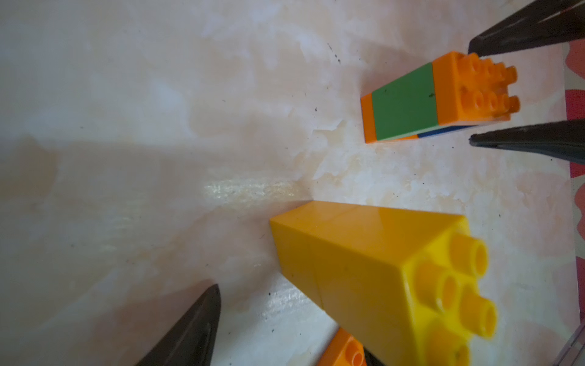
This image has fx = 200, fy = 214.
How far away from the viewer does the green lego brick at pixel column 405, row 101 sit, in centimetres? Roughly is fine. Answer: 12 centimetres.
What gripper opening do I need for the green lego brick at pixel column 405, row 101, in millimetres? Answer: 38 millimetres.
